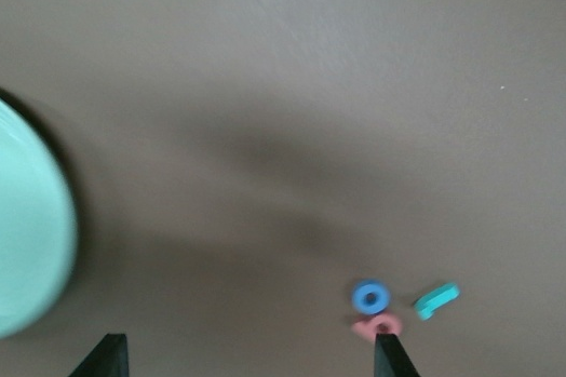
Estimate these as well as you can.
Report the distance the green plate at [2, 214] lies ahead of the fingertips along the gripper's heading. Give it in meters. Roughly 0.135 m.
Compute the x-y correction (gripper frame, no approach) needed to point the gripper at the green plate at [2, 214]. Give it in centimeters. Left: 18.7 cm, then up: 2.9 cm.
